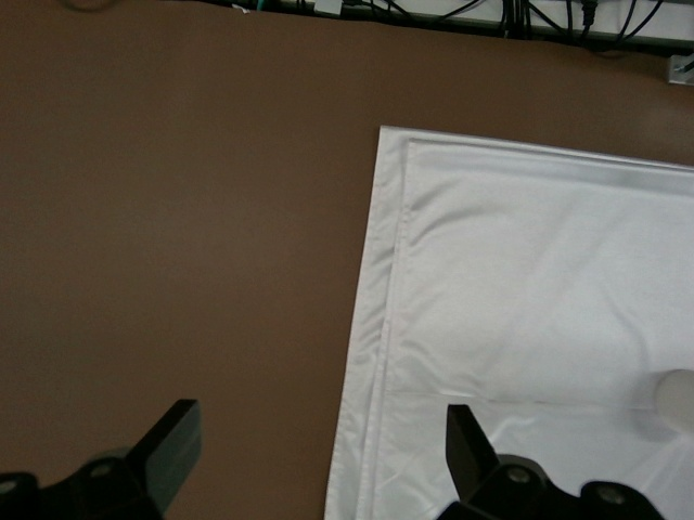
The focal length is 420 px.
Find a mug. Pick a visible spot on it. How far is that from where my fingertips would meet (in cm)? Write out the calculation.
Where the fingertips would meet: pixel (324, 423), depth ≈ 16.4 cm
Mug: pixel (675, 395), depth ≈ 55.3 cm
Forward = object depth - fingertip depth = 55.3 - 16.4 = 38.9 cm
Right of the fingertips ≈ 44.1 cm
Down from the fingertips ≈ 11.2 cm
Distance = √(forward² + right² + down²) = √(38.9² + 44.1² + 11.2²) = 59.9 cm
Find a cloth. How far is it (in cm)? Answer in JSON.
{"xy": [521, 304], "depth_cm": 59.2}
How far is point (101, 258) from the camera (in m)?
0.599
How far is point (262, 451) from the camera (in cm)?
58.8
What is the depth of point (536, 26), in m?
0.607
